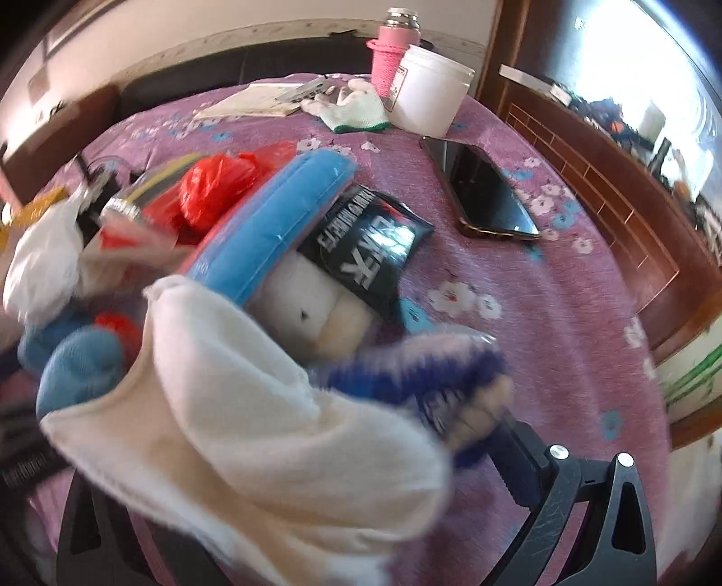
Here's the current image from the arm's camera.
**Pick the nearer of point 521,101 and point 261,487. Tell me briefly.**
Closer: point 261,487

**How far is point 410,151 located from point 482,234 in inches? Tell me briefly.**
5.4 in

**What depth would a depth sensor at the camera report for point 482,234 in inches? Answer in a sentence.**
The depth is 7.1 in.

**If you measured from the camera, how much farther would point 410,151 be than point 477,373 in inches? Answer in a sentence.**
Depth difference is 6.4 in.

